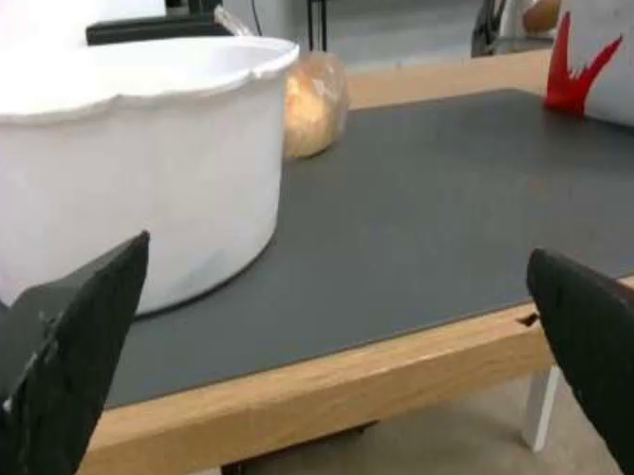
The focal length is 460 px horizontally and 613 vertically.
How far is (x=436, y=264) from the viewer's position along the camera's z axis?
286mm

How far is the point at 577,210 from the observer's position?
33.1 cm

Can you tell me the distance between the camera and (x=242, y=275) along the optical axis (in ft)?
0.937

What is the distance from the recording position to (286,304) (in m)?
0.260

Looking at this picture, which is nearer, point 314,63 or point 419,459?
point 314,63

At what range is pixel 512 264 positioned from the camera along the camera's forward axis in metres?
0.281

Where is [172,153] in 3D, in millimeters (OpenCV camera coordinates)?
(-71, -31, 227)

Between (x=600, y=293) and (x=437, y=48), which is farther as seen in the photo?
(x=437, y=48)

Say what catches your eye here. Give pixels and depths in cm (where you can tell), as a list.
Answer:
- white round bowl (102, 160): 21.2 cm
- small knotted clear bag (312, 102)

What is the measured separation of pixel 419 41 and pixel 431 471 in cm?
259.8

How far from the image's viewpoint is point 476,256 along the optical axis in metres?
0.290

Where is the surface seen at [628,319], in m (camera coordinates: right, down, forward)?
(0.058, 0.012, 0.087)

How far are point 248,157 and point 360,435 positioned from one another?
41.54 inches

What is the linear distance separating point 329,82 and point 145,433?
1.034 ft

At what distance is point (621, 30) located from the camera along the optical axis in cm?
42.5

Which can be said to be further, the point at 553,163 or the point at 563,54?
the point at 563,54

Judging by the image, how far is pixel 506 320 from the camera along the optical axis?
242 mm

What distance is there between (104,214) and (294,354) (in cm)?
10.7
